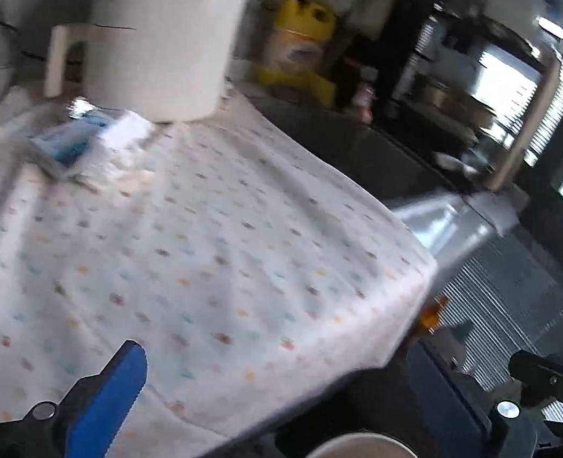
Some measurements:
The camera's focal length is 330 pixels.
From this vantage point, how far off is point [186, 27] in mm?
332 mm
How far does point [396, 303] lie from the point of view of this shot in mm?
315 mm
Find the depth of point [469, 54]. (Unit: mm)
698 mm
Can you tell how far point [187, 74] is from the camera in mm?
379 mm
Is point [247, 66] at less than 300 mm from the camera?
No
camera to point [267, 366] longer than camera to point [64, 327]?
Yes
